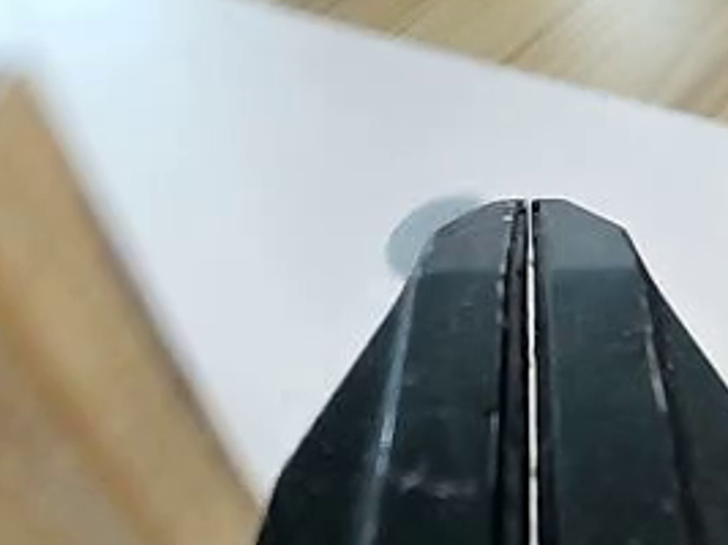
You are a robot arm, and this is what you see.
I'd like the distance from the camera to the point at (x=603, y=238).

Estimated at 3.1 inches.

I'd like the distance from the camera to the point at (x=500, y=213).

Estimated at 3.5 inches.

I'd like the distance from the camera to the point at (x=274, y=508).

Estimated at 2.5 inches.

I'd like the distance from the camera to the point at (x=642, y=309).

Estimated at 2.7 inches.

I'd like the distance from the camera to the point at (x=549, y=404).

Estimated at 2.5 inches.

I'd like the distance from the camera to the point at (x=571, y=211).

Estimated at 3.4 inches.

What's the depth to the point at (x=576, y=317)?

Looks like 2.7 inches.

